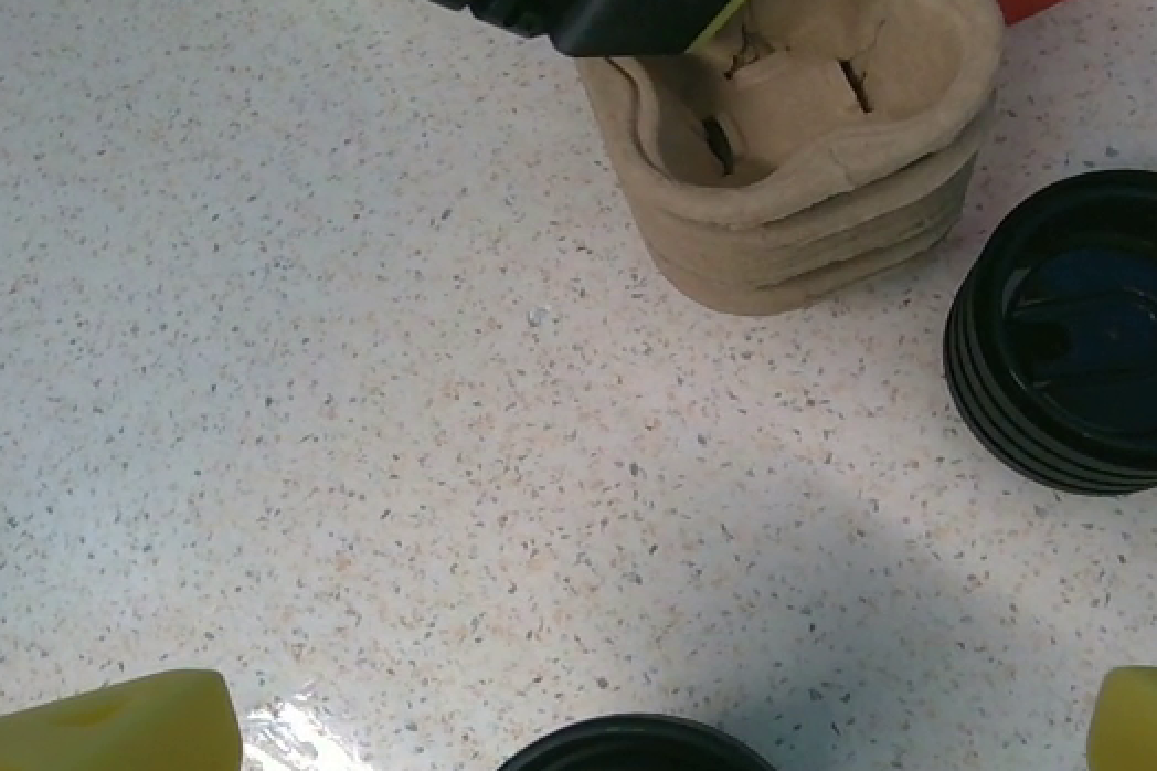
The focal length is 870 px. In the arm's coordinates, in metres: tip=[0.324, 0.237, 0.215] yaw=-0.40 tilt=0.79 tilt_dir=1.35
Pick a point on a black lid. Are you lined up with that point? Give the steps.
Black lid: at (1127, 336)
Spot straight below the gripper: (768, 688)
Error right in the picture ≈ 0.113 m
Error up in the picture ≈ 0.098 m
Picture right, in the arm's axes = (cos(yaw), sin(yaw)) = (cos(-0.40), sin(-0.40)) = (0.921, -0.389)
Picture up, in the arm's axes = (-sin(yaw), cos(yaw)) = (0.389, 0.921)
Move = error right · picture right + error up · picture up = 0.113 · (0.921, -0.389) + 0.098 · (0.389, 0.921) = (0.142, 0.046) m
New position = tip + move = (0.324, 0.237) + (0.142, 0.046) = (0.466, 0.283) m
Length of the move = √(0.142² + 0.046²) = 0.149 m
Lined up (within 0.02 m)? 0.149 ≥ 0.02, so no
